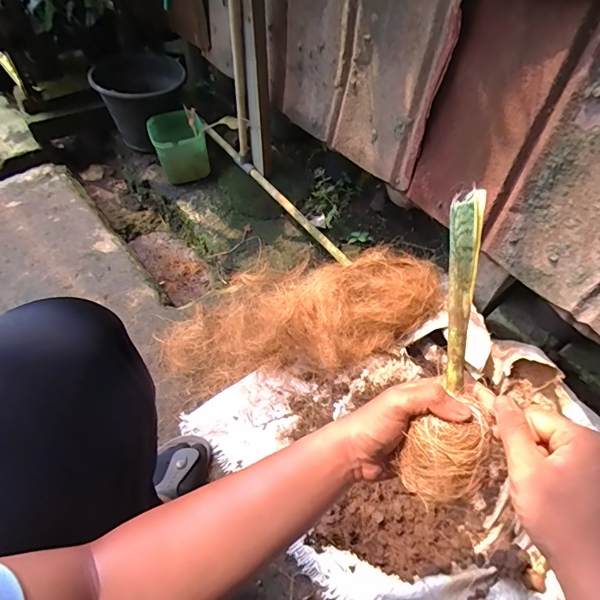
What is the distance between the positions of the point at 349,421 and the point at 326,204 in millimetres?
847

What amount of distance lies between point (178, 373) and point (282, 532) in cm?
54.9

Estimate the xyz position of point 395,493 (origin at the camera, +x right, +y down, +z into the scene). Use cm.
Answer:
(16.4, 33.3, 69.2)

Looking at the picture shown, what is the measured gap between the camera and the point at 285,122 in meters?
1.23

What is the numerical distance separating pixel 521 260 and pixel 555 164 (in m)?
0.16

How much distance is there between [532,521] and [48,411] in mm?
393

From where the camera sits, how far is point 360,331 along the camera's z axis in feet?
2.74

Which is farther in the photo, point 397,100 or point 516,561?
point 397,100

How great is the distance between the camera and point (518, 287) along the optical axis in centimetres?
89.8

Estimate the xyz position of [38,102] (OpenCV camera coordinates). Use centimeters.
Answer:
(-84.8, -64.0, 130.4)

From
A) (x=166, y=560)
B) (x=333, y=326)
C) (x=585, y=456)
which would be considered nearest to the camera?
(x=585, y=456)

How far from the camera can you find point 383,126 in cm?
80.2

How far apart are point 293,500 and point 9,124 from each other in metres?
1.68

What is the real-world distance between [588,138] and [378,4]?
413 millimetres

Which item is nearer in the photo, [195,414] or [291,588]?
[291,588]

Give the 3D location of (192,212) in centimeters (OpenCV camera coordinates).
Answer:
(-30.9, -25.1, 115.7)

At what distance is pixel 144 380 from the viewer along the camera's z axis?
40.7 centimetres

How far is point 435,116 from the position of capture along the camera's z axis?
2.260 feet

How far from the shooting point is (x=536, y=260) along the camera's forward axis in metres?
0.66

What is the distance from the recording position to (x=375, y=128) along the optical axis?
2.688 feet

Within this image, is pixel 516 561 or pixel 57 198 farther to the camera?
pixel 57 198

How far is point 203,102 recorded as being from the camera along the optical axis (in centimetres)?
140.6

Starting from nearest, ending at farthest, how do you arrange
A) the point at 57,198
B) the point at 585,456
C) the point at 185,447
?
the point at 585,456 → the point at 185,447 → the point at 57,198
